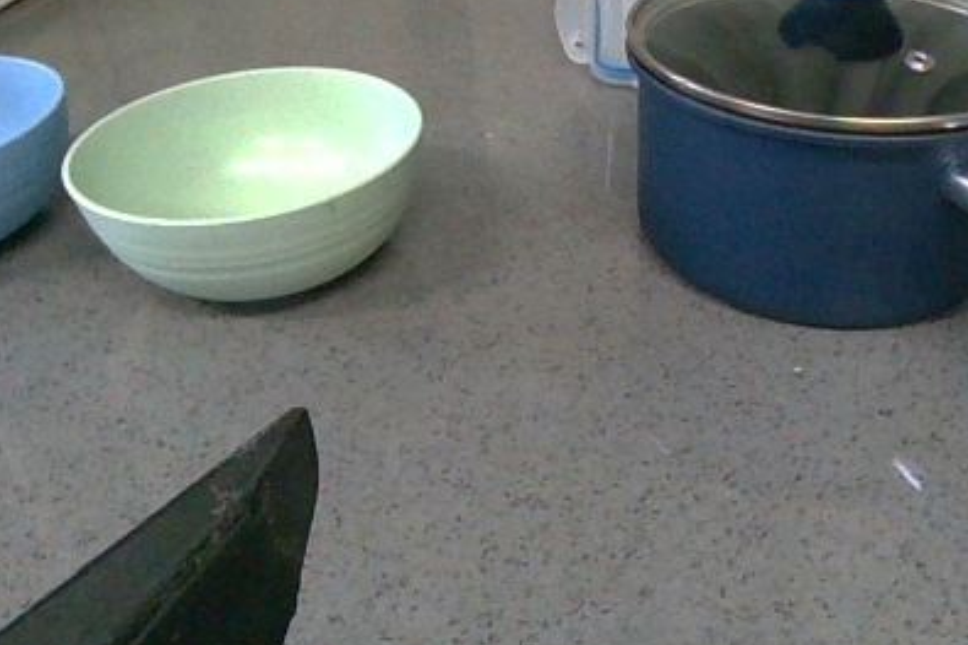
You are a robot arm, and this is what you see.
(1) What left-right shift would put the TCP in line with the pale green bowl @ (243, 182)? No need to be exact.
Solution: 175 millimeters to the left
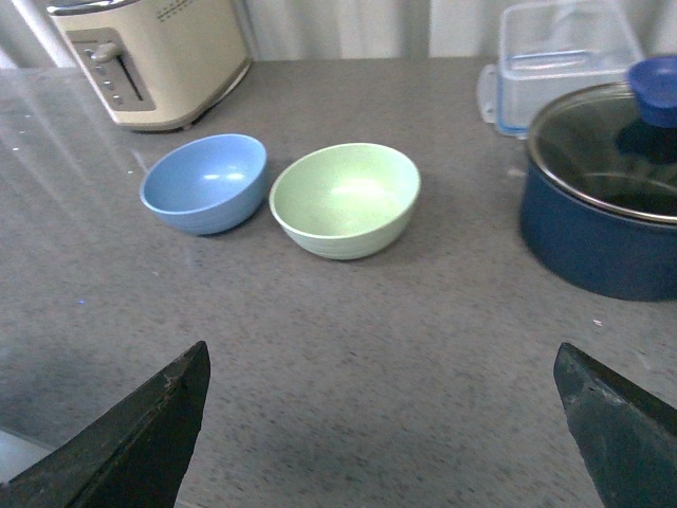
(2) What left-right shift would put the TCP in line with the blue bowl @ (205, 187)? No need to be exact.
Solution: 161 millimeters to the left
